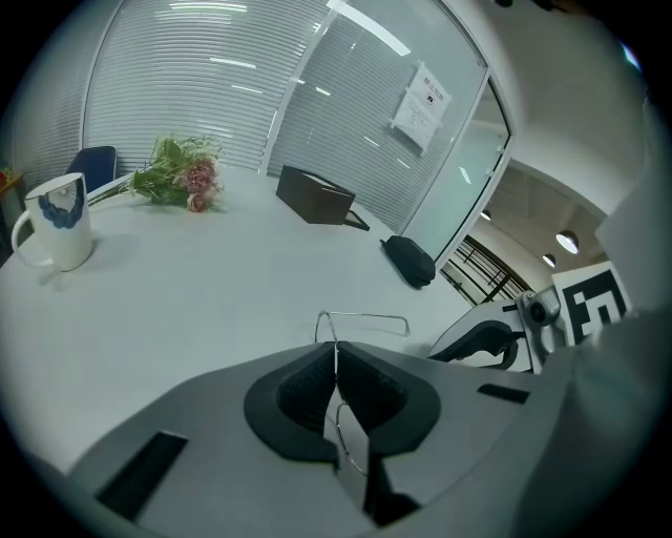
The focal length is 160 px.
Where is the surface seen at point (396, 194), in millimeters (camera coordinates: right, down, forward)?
(429, -496, 1008)

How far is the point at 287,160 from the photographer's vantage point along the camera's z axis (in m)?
0.666

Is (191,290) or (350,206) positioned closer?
(191,290)

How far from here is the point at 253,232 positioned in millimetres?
248

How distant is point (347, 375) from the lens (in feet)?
0.293

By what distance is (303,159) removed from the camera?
0.690 metres

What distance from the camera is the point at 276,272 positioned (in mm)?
197

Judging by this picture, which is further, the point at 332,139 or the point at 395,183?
the point at 395,183

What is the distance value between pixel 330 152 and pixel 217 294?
2.763 ft

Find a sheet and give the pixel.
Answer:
(421, 99)

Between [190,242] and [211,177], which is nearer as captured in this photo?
[190,242]

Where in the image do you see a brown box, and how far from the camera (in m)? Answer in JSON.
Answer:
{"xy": [313, 197], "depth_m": 0.344}

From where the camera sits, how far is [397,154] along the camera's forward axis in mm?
821

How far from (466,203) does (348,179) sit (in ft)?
5.214

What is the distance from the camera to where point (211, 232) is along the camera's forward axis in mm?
203

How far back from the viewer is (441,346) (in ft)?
0.428

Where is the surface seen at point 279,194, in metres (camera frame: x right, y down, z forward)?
(-0.168, -0.217, 0.445)

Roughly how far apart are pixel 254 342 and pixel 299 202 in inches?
13.64

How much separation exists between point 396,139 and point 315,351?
1.102 meters
